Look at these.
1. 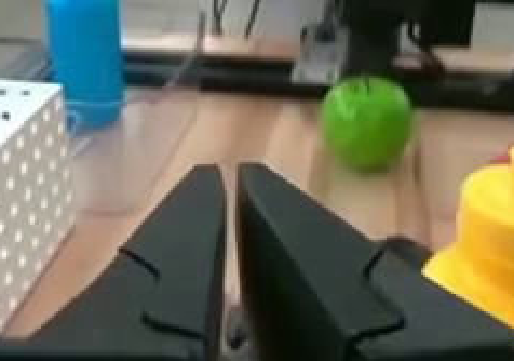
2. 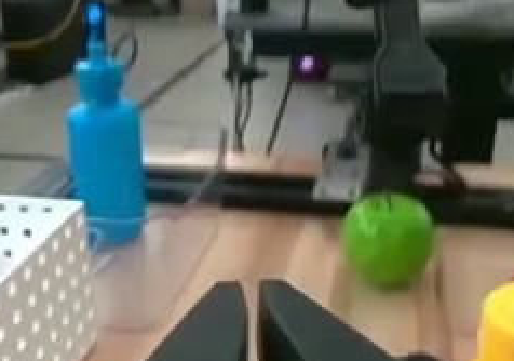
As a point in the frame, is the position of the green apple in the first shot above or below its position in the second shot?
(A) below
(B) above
(B)
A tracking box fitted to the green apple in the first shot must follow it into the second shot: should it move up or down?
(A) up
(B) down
(B)
